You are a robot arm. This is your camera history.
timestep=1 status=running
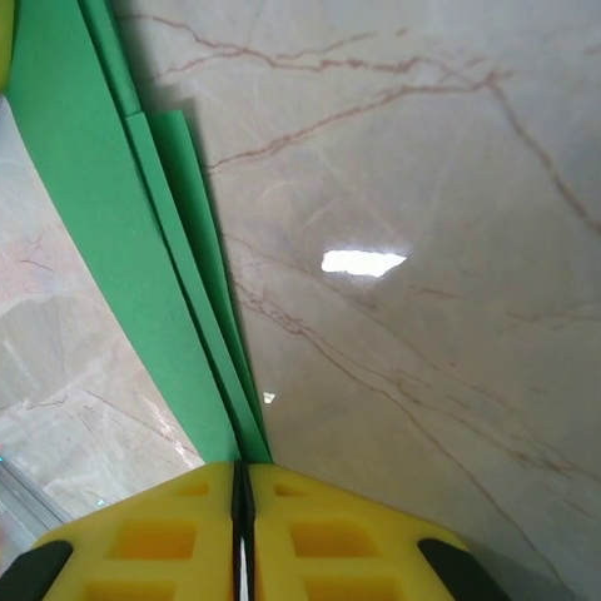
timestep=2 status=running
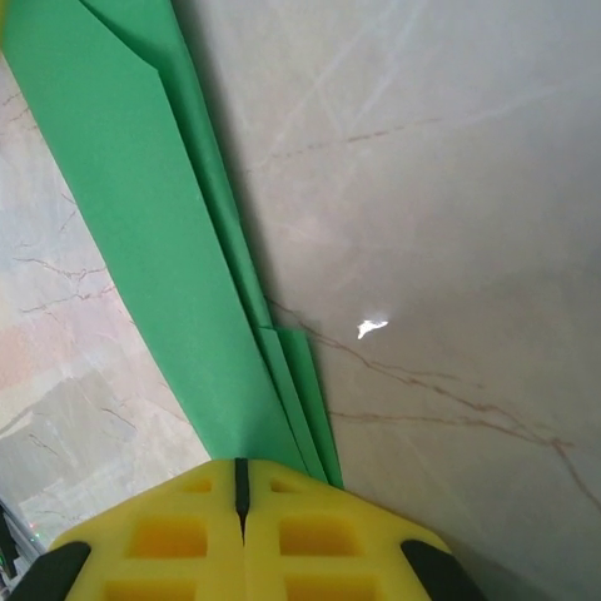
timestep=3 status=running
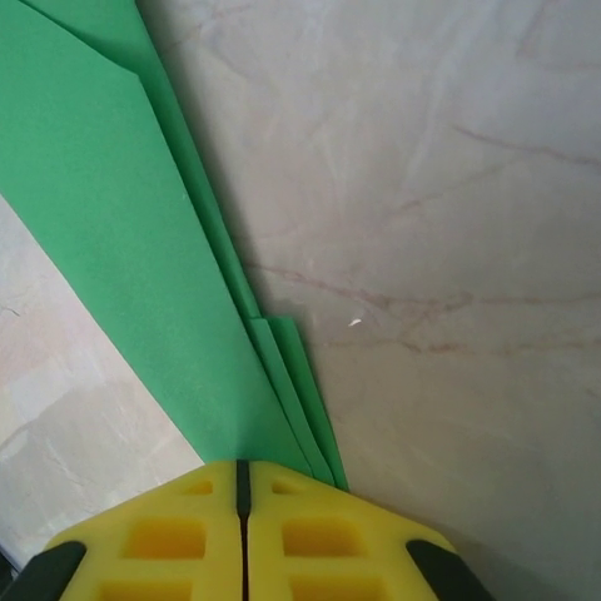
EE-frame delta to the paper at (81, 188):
1.2 inches left, 2.0 inches up, 0.8 inches forward
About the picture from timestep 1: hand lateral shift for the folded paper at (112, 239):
0.9 inches left
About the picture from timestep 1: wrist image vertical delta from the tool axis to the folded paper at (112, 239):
1.7 inches up
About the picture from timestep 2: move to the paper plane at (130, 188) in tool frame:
0.8 inches left, 2.0 inches up, 0.8 inches forward
